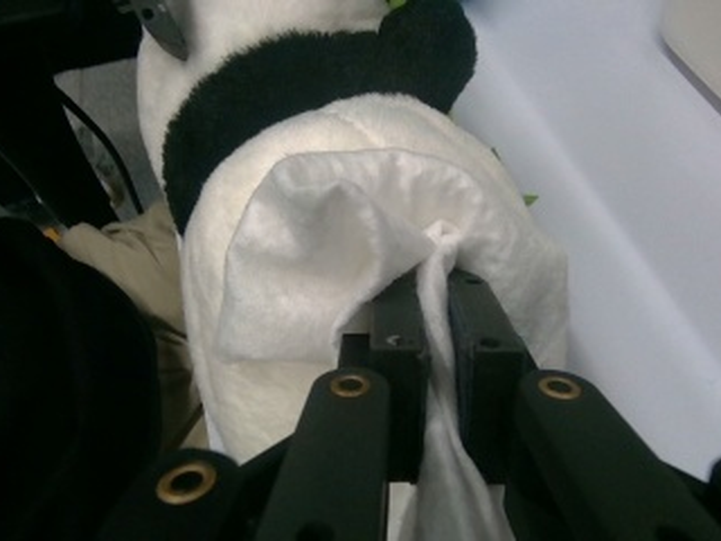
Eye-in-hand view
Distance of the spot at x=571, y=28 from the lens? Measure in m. About 0.320 m.
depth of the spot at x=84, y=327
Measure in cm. About 33.5 cm.
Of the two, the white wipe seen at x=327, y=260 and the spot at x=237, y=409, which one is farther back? The spot at x=237, y=409.
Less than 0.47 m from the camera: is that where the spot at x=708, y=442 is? Yep.
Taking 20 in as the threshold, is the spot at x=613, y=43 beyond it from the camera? Nope.
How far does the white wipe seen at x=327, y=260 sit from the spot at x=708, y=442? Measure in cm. About 18.2 cm.
